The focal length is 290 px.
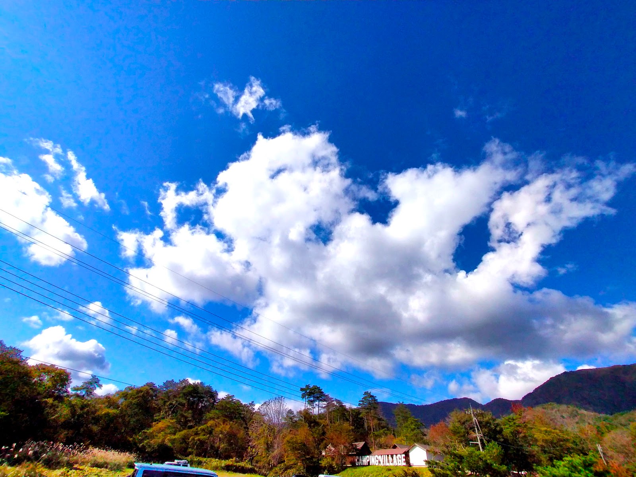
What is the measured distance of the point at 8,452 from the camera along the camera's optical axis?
16672 millimetres

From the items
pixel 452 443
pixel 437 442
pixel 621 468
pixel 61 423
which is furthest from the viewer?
pixel 437 442

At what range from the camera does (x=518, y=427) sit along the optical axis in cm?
5188

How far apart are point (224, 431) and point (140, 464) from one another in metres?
48.6

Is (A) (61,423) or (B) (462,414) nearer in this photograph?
(A) (61,423)

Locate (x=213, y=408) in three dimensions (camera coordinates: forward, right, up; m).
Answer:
(73.69, -26.36, -42.67)

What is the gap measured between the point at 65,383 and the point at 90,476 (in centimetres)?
2015

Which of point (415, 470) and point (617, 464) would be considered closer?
point (617, 464)

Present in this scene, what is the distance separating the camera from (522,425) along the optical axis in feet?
170

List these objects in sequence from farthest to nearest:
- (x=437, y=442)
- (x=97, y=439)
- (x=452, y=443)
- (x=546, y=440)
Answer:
(x=437, y=442) > (x=452, y=443) > (x=546, y=440) > (x=97, y=439)

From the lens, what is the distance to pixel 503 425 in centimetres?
5272

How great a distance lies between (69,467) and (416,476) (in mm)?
39057

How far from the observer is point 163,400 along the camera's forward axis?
72938 mm

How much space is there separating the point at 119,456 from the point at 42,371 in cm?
1138

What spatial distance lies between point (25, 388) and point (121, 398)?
35940 millimetres

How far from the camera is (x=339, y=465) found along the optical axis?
5697cm

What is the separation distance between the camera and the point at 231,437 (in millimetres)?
54812

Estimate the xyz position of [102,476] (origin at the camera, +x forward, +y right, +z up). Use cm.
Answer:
(1791, -1316, -1453)

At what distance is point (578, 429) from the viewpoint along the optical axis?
61.0m

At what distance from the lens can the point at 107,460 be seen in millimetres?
23516

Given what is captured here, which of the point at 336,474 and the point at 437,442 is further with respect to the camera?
the point at 437,442

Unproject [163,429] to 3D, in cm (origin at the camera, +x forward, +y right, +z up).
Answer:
(5391, -2851, -3509)

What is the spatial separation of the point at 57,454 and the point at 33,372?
11.9 m
